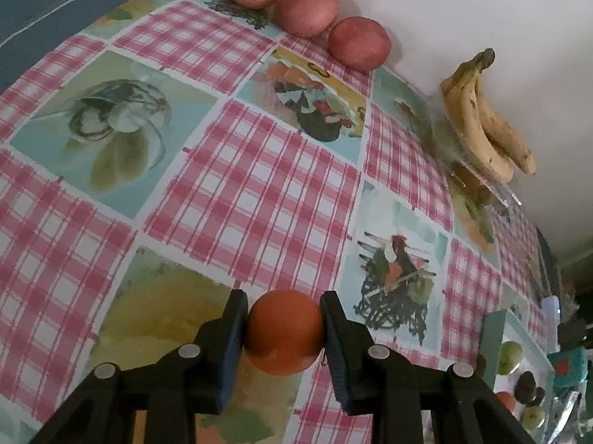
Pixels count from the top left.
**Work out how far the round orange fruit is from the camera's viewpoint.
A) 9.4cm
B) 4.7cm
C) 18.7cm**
A) 9.4cm

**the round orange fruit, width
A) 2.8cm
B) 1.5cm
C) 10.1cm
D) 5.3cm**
A) 2.8cm

